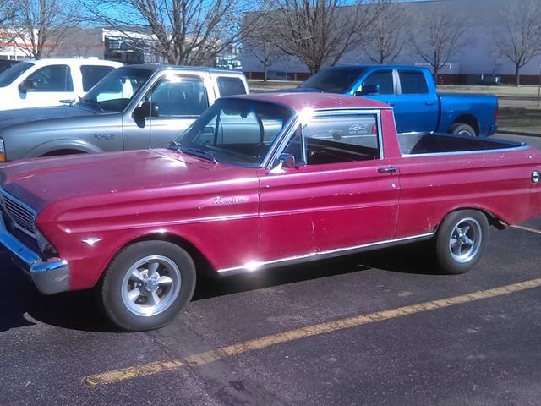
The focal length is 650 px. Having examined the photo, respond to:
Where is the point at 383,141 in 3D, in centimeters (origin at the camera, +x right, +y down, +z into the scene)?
(99, -54, 572)

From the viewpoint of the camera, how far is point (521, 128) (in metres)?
21.3

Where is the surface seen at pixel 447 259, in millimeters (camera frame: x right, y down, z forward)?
(1660, 527, 6129)

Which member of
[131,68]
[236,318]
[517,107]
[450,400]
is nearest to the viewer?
[450,400]

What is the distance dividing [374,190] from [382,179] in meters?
0.14

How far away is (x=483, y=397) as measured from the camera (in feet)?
12.9

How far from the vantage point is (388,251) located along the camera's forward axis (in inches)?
275

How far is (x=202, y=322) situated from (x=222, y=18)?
1109 cm

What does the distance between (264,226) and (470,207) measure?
225cm

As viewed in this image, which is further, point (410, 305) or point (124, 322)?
point (410, 305)

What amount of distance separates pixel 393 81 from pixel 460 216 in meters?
6.89

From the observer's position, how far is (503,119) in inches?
974

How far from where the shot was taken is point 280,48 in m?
18.2

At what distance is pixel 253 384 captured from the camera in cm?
398

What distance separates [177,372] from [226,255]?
104cm

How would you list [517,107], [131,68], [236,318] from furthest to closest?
[517,107] > [131,68] > [236,318]

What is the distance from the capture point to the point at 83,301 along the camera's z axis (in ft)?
17.1

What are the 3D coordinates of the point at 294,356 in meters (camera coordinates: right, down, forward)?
(0.16, 1.03, 4.38)

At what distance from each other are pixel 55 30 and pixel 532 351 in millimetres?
26617

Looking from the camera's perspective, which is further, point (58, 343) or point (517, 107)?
point (517, 107)

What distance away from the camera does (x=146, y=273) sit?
181 inches

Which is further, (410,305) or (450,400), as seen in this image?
(410,305)

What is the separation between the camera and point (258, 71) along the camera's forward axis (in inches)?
2808
